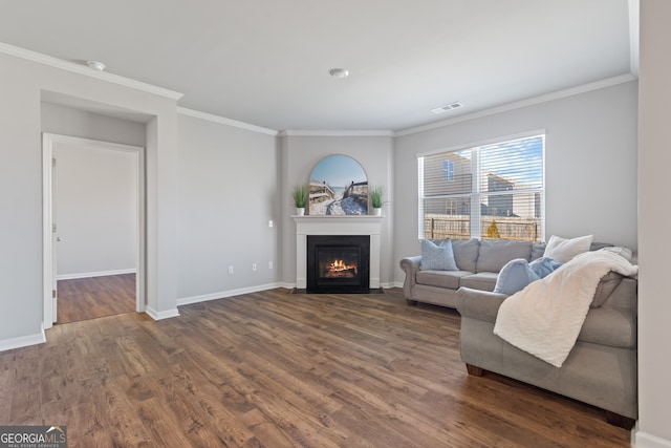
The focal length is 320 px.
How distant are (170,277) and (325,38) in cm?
320

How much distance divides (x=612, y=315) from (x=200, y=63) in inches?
150

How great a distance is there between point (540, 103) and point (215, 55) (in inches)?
151

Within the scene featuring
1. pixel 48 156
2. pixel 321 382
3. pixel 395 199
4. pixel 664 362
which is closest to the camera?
pixel 664 362

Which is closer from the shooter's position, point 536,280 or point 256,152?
point 536,280

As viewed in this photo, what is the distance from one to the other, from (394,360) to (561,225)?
2.77 m

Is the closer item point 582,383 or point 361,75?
point 582,383

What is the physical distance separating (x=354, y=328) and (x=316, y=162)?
3.05 meters

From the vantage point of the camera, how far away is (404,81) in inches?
141

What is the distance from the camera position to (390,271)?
5.63 metres

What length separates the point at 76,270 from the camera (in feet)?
21.3

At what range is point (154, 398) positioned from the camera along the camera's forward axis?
2121mm

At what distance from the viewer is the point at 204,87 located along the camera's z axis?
3.73 m

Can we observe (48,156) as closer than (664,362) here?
No

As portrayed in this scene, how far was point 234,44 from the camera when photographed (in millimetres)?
2816

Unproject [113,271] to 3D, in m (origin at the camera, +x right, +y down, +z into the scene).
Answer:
(-4.80, 1.02, 6.98)

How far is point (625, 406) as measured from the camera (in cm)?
175

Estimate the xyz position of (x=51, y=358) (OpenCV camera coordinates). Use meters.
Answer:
(-2.40, 1.14, 2.73)

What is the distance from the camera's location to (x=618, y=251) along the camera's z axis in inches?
120

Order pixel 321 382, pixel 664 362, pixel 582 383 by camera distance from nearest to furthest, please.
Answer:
pixel 664 362 → pixel 582 383 → pixel 321 382

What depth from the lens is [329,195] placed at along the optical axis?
5477 millimetres

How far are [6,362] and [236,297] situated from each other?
2.55 meters

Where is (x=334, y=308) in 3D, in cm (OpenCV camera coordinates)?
(-1, 113, 430)
